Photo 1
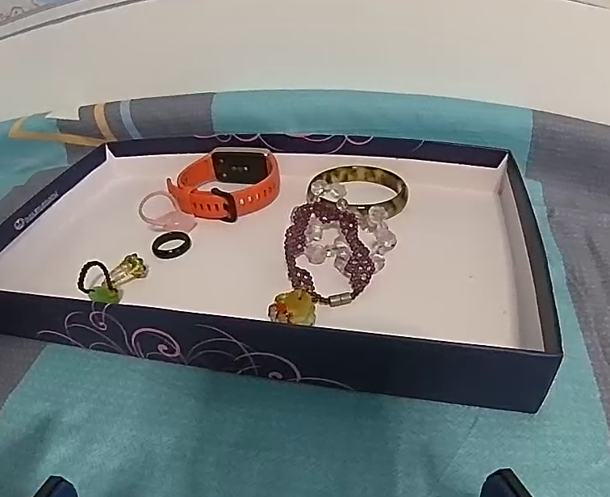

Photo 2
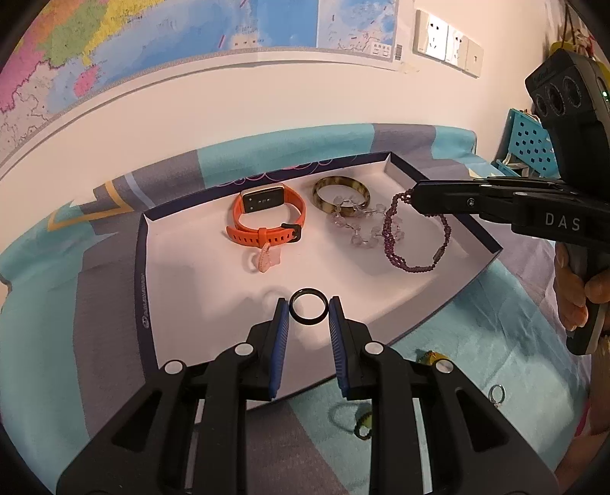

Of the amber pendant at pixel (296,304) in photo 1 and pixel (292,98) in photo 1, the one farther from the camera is pixel (292,98) in photo 1.
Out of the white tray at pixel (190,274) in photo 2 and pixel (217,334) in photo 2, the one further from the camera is the white tray at pixel (190,274) in photo 2.
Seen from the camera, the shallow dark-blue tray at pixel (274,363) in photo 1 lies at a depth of 183 mm.
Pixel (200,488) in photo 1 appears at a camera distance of 149 mm.
